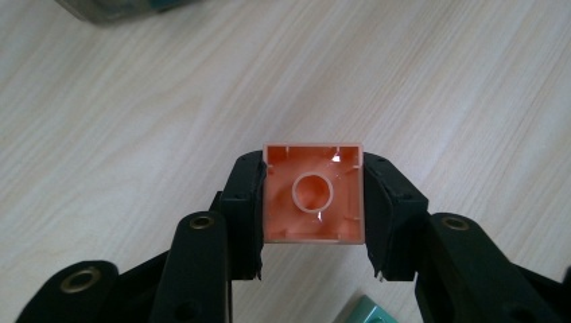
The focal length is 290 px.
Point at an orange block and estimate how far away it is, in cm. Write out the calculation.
Position in the image: (313, 194)
Edges: (314, 144), (314, 241)
Size in the image = 241 - 144 = 97 px
Real size ≈ 3.1 cm
Depth = focal length × real size / size in the image = 290 × 3.1 / 97 = 9.3 cm
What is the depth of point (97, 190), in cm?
16.3
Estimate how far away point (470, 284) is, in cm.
5.1
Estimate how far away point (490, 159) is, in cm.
16.0
